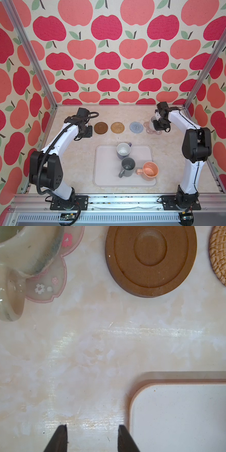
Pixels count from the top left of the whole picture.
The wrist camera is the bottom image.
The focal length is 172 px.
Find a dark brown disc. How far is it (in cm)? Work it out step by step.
Position in the image: (149, 244)
Edges: (107, 234), (195, 256)
Apparent size = √((195 − 107)² + (256 − 234)²) = 91 px
True size ≈ 10.8 cm
Depth = focal length × true size / apparent size = 172 × 10.8 / 91 = 20.4 cm
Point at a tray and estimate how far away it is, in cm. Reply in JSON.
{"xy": [181, 424], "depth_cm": 23.0}
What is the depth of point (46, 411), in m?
0.224
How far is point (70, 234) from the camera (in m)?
0.208
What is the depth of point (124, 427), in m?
0.092
